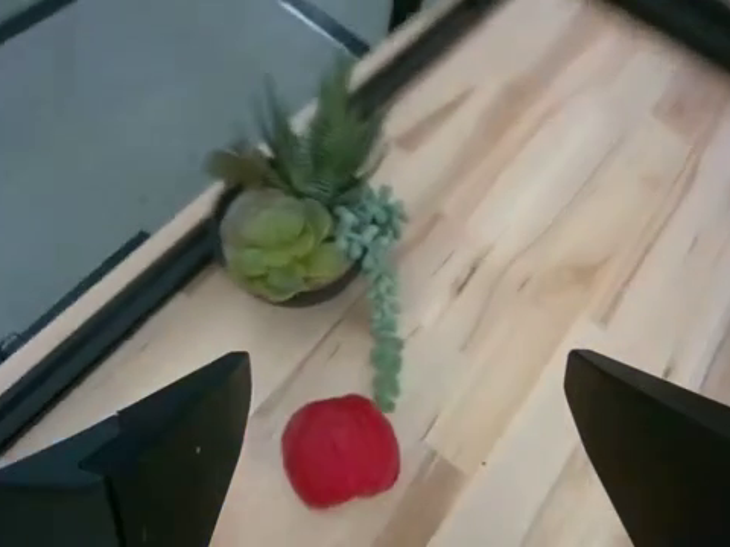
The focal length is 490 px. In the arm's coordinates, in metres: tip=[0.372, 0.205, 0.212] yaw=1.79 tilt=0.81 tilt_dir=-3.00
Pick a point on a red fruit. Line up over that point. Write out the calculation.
Red fruit: pixel (338, 450)
Where the gripper would land: (365, 455)
Error right in the image ≈ -0.014 m
Error up in the image ≈ 0.002 m
Image right, in the arm's axes = (cos(yaw), sin(yaw)) = (cos(1.79), sin(1.79)) = (-0.217, 0.976)
Image up, in the arm's axes = (-sin(yaw), cos(yaw)) = (-0.976, -0.217)
Move = error right · image right + error up · image up = -0.014 · (-0.217, 0.976) + 0.002 · (-0.976, -0.217) = (0.001, -0.014) m
Goal = tip + move = (0.372, 0.205) + (0.001, -0.014) = (0.373, 0.191) m
Length of the move = √(0.001² + (-0.014)²) = 0.014 m
Lined up before moving (within 0.02 m)? 0.014 < 0.02, so yes
